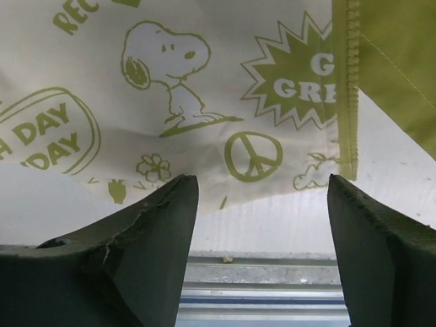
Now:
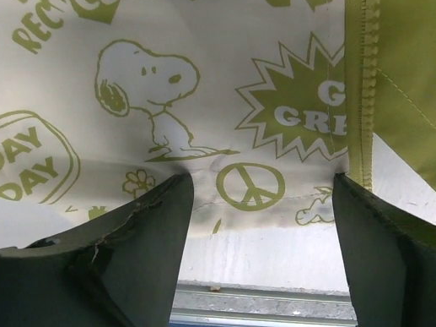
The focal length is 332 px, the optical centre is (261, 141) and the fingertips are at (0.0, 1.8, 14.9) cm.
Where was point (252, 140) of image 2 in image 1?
[254, 109]
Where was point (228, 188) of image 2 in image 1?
[235, 158]
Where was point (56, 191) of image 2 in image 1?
[79, 163]
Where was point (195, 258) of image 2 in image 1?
[210, 228]
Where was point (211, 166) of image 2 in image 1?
[219, 135]
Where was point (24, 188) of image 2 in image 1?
[51, 159]
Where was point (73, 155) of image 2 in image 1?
[96, 130]
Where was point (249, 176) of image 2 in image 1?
[251, 146]
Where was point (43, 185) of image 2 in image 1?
[66, 158]
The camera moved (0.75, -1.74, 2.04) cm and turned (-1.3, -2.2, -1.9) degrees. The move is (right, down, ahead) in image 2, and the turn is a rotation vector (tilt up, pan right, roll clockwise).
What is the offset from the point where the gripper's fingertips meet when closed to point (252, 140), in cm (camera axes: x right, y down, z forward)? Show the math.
Match in image 1: (254, 109)
Lens distortion: small
Without the rotation = (254, 109) rotated by (1.3, 2.2, 1.9) degrees = (268, 101)
Disparity in y = 101 - 140 = -39 px
Pixels from centre = 101 - 141 = -40 px
Depth = (focal length * move down - pixels from centre * move ahead) / disparity = (332 * (-1.74) - (-40) * 2.04) / (-39) = (-577.68 - (-81.6)) / (-39) = -496.08 / (-39) = 12.7 cm
Right of the camera = (x - centre x) * depth / focal length = (252 - 261) * 12.7 / 332 = -0.3 cm
Down from the camera = (y - centre y) * depth / focal length = (140 - 141) * 12.7 / 332 = 0.0 cm
Offset = (right, down, depth) - fingertips = (-0.3, 0.0, 12.7) - (0.0, 1.8, 14.9) = (-0.3, -1.8, -2.2) cm
Between the fingers? no
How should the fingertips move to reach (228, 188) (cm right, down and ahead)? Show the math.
Match in image 1: (235, 158)
Lens distortion: small
Without the rotation = (235, 158) rotated by (1.3, 2.2, 1.9) degrees = (247, 150)
Disparity in y = 150 - 188 = -38 px
Pixels from centre = 150 - 141 = 9 px
Depth = (focal length * move down - pixels from centre * move ahead) / disparity = (332 * (-1.74) - 9 * 2.04) / (-38) = (-577.68 - 18.36) / (-38) = -596.04 / (-38) = 15.7 cm
Right of the camera = (x - centre x) * depth / focal length = (228 - 261) * 15.7 / 332 = -1.6 cm
Down from the camera = (y - centre y) * depth / focal length = (188 - 141) * 15.7 / 332 = 2.2 cm
Offset = (right, down, depth) - fingertips = (-1.6, 2.2, 15.7) - (0.0, 1.8, 14.9) = (-1.6, 0.4, 0.8) cm
Between the fingers? yes
